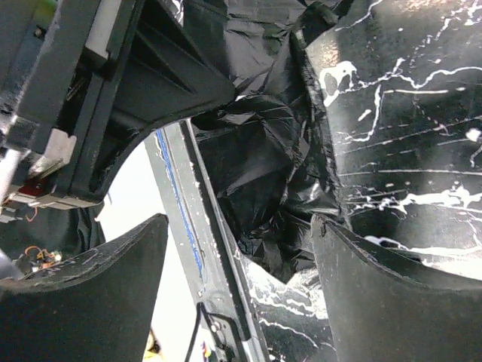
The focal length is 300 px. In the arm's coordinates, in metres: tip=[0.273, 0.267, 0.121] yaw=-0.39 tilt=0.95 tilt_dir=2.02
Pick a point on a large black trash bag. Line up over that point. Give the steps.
Large black trash bag: pixel (265, 151)
Going straight down, the gripper lands at: (352, 177)
Gap right in the picture ≈ -0.034 m
Gap up in the picture ≈ 0.025 m
Picture right, in the arm's axes = (cos(yaw), sin(yaw)) = (cos(-0.39), sin(-0.39)) = (0.925, -0.380)
Picture up, in the arm's axes = (-sin(yaw), cos(yaw)) = (0.380, 0.925)
Move = gap right × picture right + gap up × picture up = -0.034 × (0.925, -0.380) + 0.025 × (0.380, 0.925) = (-0.022, 0.036) m
New position = tip + move = (0.273, 0.267) + (-0.022, 0.036) = (0.251, 0.303) m
Distance to move = √((-0.022)² + 0.036²) = 0.042 m
Lined up before the move (within 0.02 m)? 0.042 ≥ 0.02, so no
